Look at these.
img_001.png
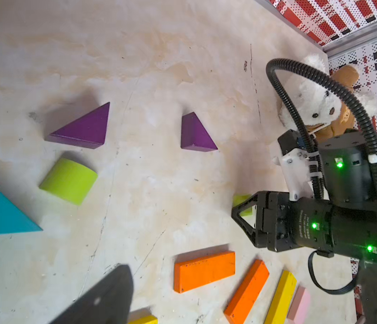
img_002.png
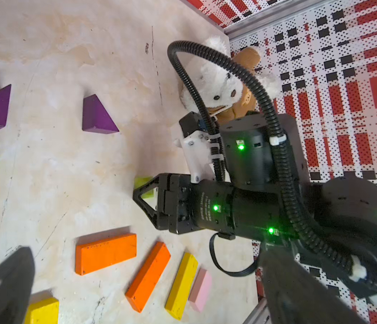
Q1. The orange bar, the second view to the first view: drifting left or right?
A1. right

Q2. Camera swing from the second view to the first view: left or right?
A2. left

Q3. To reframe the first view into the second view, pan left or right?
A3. right

